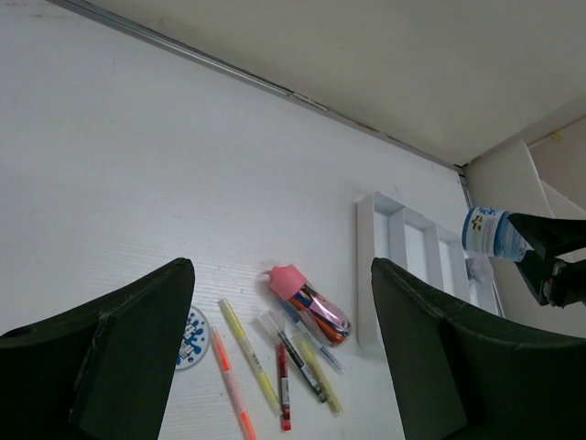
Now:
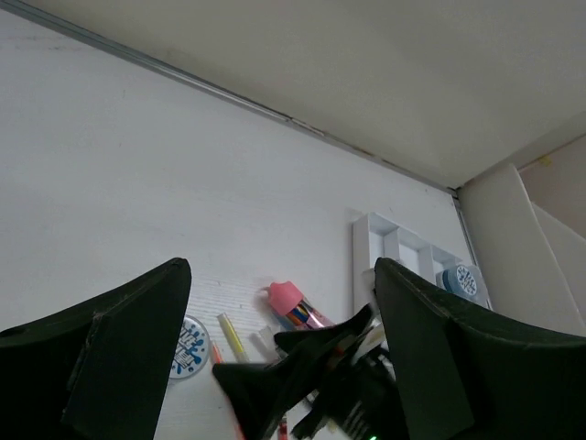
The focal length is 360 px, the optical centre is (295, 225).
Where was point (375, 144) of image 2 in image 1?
[380, 119]
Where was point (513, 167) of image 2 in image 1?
[523, 143]
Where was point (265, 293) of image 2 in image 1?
[266, 277]
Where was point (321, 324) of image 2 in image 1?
[325, 309]
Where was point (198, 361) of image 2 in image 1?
[198, 351]
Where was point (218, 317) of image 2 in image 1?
[218, 303]
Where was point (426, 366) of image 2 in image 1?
on the gripper
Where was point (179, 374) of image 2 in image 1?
[178, 365]
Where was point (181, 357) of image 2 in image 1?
[181, 348]
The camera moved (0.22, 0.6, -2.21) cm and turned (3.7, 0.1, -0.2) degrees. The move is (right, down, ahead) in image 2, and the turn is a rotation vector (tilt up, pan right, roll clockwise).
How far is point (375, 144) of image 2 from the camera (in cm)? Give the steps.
In image 1: (380, 119)
Lens distortion: small
With the camera's turn undone = (380, 119) rotated by (-3.7, -0.1, 0.2) degrees = (378, 144)
Shift in x = 378 − 375 = 3 px, too small to triangulate
Estimated depth ≈ 80.8 cm
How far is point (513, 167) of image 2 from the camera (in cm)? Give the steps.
In image 1: (523, 143)
Lens distortion: small
With the camera's turn undone = (523, 143) rotated by (-3.7, -0.1, 0.2) degrees = (520, 168)
Shift in x = 520 − 513 = 7 px, too small to triangulate
Estimated depth ≈ 88.8 cm
